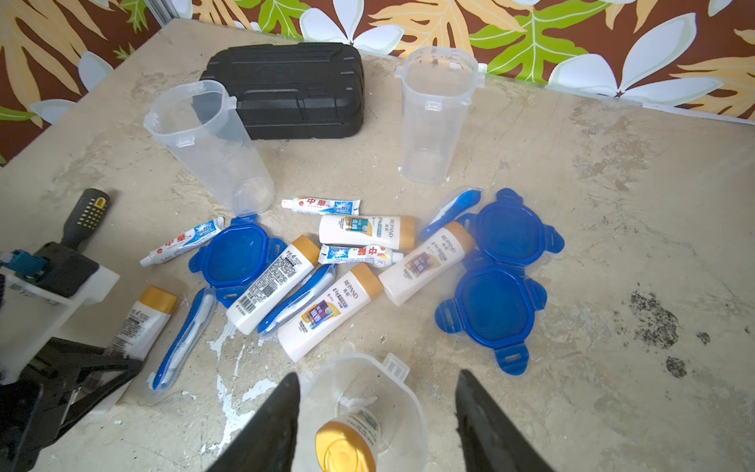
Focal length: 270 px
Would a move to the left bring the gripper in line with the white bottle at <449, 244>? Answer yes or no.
No

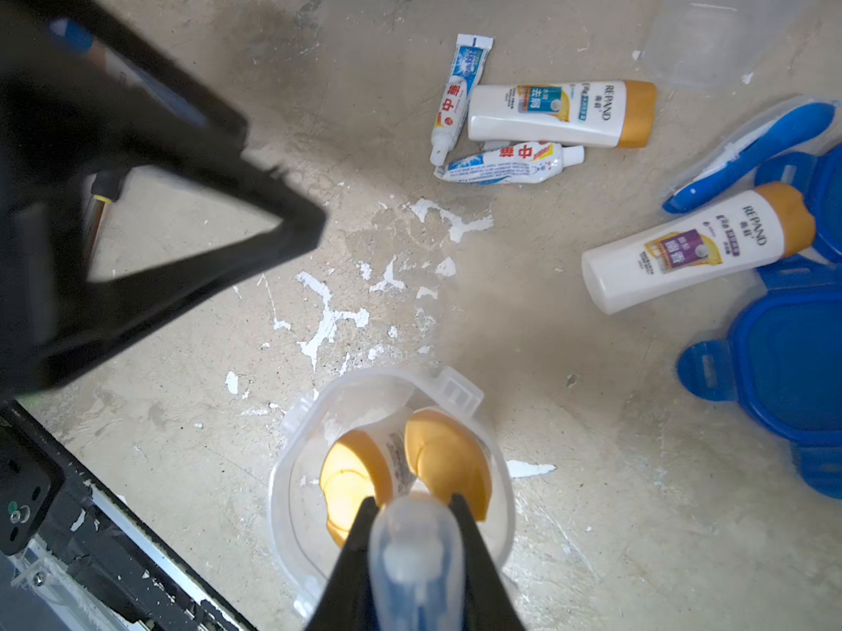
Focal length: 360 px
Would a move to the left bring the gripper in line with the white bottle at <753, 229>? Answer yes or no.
No

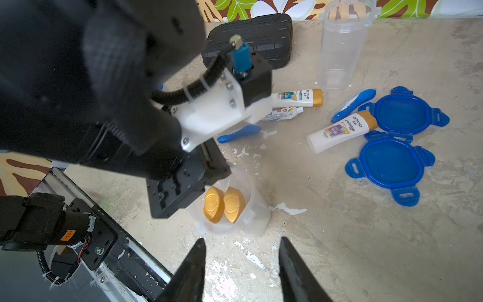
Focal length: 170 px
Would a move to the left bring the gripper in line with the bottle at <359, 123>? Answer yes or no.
No

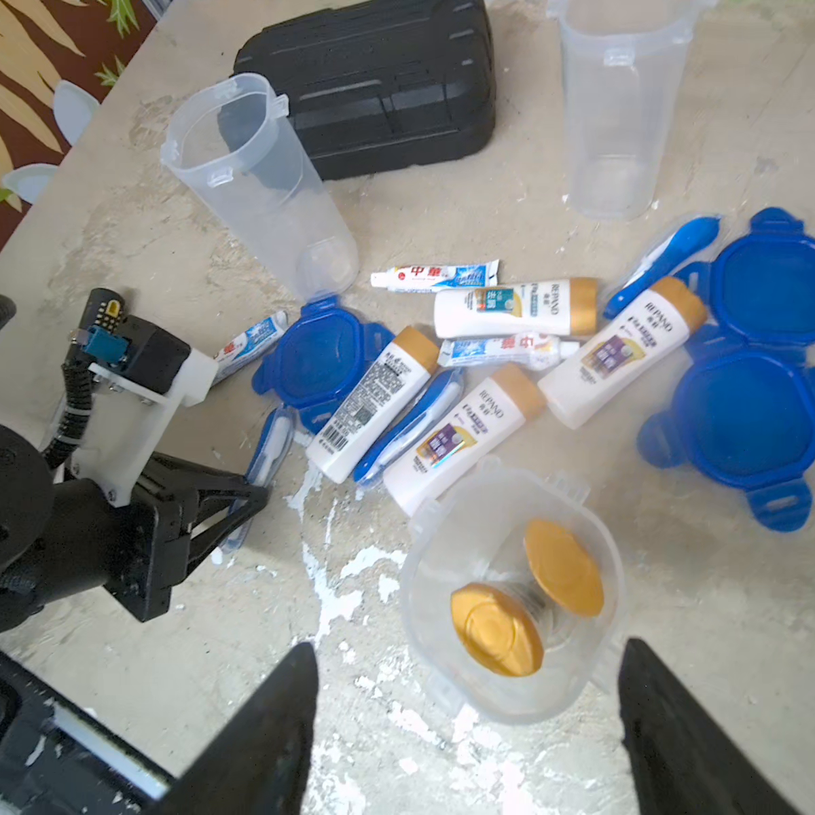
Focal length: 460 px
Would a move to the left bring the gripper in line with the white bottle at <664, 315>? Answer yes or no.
No

